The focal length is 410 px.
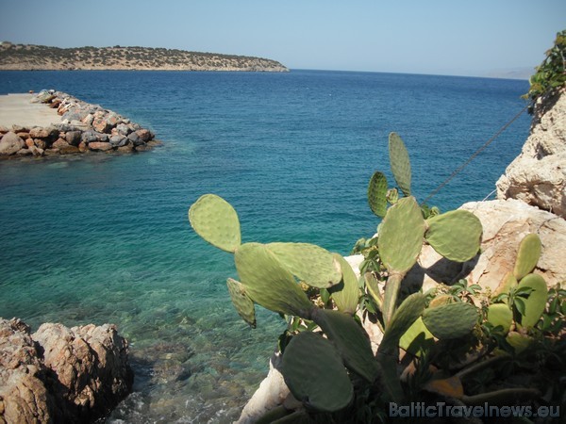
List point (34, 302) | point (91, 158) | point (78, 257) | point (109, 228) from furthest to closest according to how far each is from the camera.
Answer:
1. point (91, 158)
2. point (109, 228)
3. point (78, 257)
4. point (34, 302)

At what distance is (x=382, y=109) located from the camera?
5653 cm

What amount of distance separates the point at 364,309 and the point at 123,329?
6378 millimetres

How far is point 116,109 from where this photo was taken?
44.8 m

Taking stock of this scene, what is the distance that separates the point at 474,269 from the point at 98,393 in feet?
19.5

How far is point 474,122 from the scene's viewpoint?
4647 centimetres

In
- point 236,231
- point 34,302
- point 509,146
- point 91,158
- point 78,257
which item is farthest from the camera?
point 509,146

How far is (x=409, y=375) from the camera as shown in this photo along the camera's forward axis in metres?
3.92

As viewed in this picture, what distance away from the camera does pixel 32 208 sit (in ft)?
53.6

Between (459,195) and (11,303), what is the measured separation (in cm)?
1766

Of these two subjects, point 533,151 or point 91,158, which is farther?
point 91,158

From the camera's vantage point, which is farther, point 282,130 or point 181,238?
point 282,130

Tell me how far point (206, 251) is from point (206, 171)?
10.7 metres

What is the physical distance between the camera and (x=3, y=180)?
1969 cm

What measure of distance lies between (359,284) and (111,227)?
12.1m

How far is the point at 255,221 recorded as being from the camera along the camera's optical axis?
15.5 meters

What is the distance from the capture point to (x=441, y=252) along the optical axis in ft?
14.4

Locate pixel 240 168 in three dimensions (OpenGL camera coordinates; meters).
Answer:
(-2.47, 2.53, -23.81)

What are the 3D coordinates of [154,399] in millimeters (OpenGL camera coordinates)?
(-2226, -3254, -7152)

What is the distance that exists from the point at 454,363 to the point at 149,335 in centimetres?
675

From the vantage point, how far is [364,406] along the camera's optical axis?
3676 mm

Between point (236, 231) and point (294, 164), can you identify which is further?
point (294, 164)

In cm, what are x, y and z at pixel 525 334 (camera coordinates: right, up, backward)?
(236, -120, -403)
